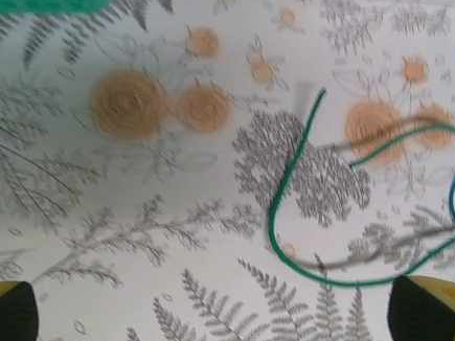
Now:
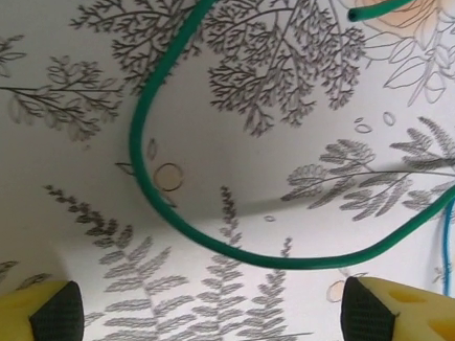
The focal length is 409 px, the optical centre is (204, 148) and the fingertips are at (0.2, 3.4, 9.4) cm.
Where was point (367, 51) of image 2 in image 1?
[371, 178]
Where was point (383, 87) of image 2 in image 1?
[386, 194]
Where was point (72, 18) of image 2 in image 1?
[238, 188]
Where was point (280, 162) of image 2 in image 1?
[341, 239]
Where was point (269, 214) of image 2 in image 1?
[343, 267]
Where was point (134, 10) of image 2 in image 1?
[260, 181]
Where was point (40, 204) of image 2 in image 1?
[235, 268]
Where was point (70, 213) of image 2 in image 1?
[248, 271]
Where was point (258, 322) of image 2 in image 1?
[354, 334]
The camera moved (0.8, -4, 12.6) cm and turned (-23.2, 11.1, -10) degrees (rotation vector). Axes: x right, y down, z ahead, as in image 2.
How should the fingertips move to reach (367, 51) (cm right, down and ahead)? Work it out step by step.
Same point in image 1: (371, 178)
Lens distortion: small
Corrected for the turn = (371, 178) rotated by (23.2, -11.1, 10) degrees = (295, 33)
Shift in x = 295 - 367 = -72 px
Pixels from centre = 295 - 204 = 91 px
Depth = (focal length * move right - pixels from centre * move ahead) / shift = (409 * 0.8 - 91 * 12.6) / (-72) = (327.2 - 1146.6) / (-72) = -819.4 / (-72) = 11.4 cm
Right of the camera = (x - centre x) * depth / focal length = (367 - 204) * 11.4 / 409 = 4.5 cm
Down from the camera = (y - centre y) * depth / focal length = (51 - 148) * 11.4 / 409 = -2.7 cm
From the fingertips = (right, down, depth) - fingertips = (4.5, -2.7, 11.4) - (0.2, 3.4, 9.4) = (4.3, -6.1, 2.0) cm
Is that point where the fingertips would close? no
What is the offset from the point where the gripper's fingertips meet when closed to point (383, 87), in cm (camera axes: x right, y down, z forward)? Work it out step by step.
Same point in image 1: (386, 194)
Lens distortion: small
Corrected for the turn = (386, 194) rotated by (23.2, -11.1, 10) degrees = (304, 51)
Shift in x = 304 - 383 = -79 px
Pixels from centre = 304 - 204 = 100 px
Depth = (focal length * move right - pixels from centre * move ahead) / shift = (409 * 0.8 - 100 * 12.6) / (-79) = (327.2 - 1260) / (-79) = -932.8 / (-79) = 11.8 cm
Right of the camera = (x - centre x) * depth / focal length = (383 - 204) * 11.8 / 409 = 5.2 cm
Down from the camera = (y - centre y) * depth / focal length = (87 - 148) * 11.8 / 409 = -1.8 cm
From the fingertips = (right, down, depth) - fingertips = (5.2, -1.8, 11.8) - (0.2, 3.4, 9.4) = (5.0, -5.2, 2.4) cm
Is that point where the fingertips would close? no
